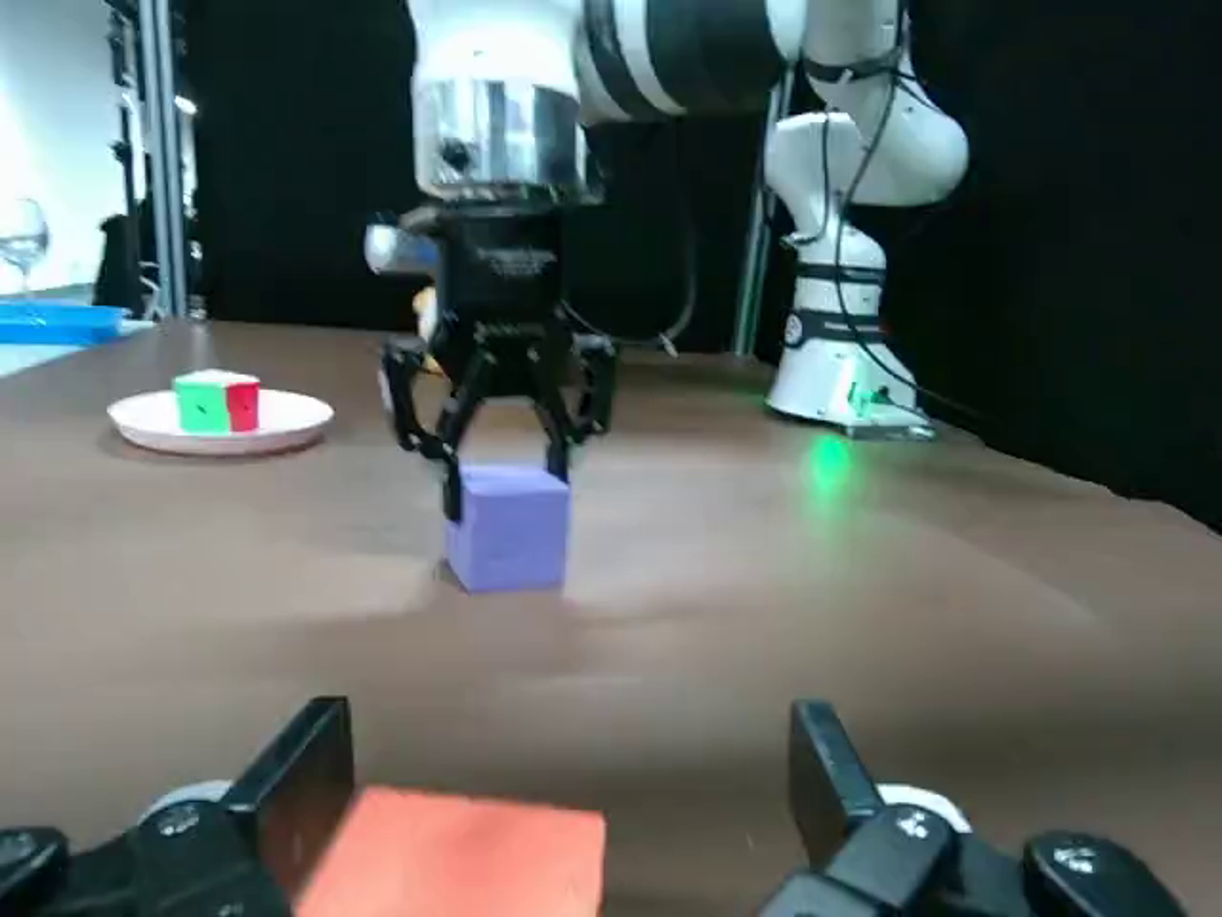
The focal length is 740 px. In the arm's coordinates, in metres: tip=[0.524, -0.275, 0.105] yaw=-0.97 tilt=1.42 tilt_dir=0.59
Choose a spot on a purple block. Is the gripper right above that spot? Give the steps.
Purple block: at (508, 528)
Going straight down, the gripper lands at: (564, 859)
Offset right in the image ~ -0.051 m
Offset up in the image ~ 0.254 m
Image right, in the arm's axes = (cos(yaw), sin(yaw)) = (cos(-0.97), sin(-0.97)) = (0.565, -0.825)
Image up, in the arm's axes = (-sin(yaw), cos(yaw)) = (0.825, 0.565)
Move = offset right * image right + offset up * image up = -0.051 * (0.565, -0.825) + 0.254 * (0.825, 0.565) = (0.181, 0.186) m
New position = tip + move = (0.524, -0.275) + (0.181, 0.186) = (0.705, -0.089) m
Length of the move = sqrt(0.181**2 + 0.186**2) = 0.260 m
Lined up (within 0.02 m)? 0.260 >= 0.02, so no
